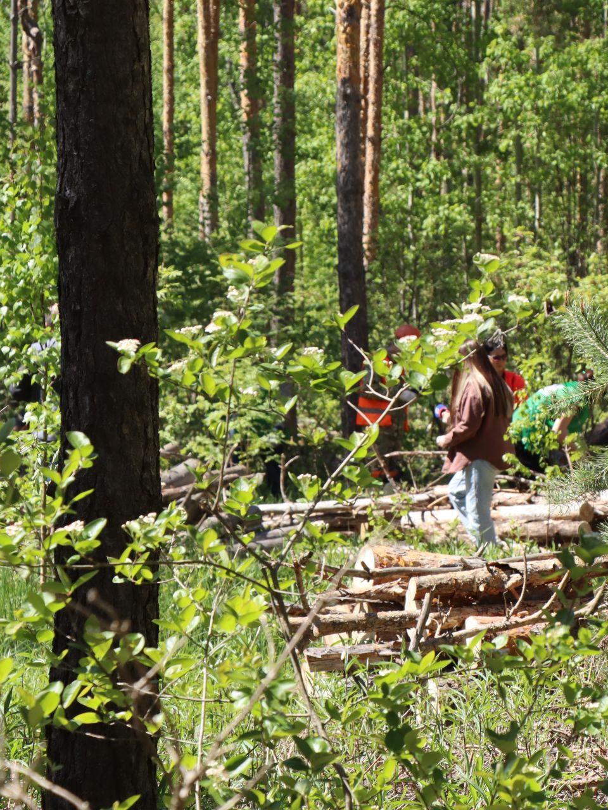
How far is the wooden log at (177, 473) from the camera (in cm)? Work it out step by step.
Endpoints: (160, 473), (200, 463)
Physical size ~ 39.5 cm
Size in the image = sqrt((200 - 160)**2 + (473 - 463)**2) = 41 px
Focal length ~ 2110 px
Distance = focal length * physical size / size in the image = 2110 * 39.5 / 41 = 2032.8 cm
